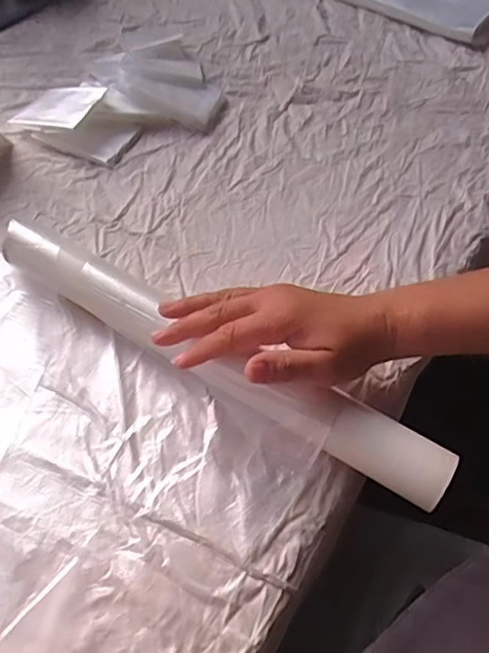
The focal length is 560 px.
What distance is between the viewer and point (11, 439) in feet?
1.24

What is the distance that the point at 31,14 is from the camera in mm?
696

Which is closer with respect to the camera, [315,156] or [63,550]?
[63,550]

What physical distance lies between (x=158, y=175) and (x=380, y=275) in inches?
8.99

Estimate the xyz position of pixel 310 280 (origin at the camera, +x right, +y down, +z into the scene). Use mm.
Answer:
(55, -39, 467)

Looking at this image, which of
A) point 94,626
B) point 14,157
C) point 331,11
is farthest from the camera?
point 331,11

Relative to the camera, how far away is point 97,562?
1.104ft

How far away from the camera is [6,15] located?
2.366 feet

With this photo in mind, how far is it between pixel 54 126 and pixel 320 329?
35.5cm

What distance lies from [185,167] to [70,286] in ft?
0.60

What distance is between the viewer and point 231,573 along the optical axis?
33.8 centimetres

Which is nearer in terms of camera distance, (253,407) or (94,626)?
(94,626)

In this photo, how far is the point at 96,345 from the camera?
0.42 m

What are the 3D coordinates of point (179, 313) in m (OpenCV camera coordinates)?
(-0.043, -0.009, 0.374)

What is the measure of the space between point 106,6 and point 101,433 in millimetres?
585

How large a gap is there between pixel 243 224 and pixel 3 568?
32.3cm

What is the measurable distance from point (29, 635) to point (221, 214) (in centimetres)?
35.0

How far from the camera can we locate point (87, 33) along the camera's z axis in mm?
668

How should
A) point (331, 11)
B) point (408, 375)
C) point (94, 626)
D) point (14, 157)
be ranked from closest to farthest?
point (94, 626) < point (408, 375) < point (14, 157) < point (331, 11)

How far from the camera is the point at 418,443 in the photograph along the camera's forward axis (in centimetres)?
35.6

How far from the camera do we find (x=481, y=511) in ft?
1.69

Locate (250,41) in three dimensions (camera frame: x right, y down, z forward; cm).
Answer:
(0.7, -34.0, 66.9)

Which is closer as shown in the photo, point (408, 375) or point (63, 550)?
point (63, 550)
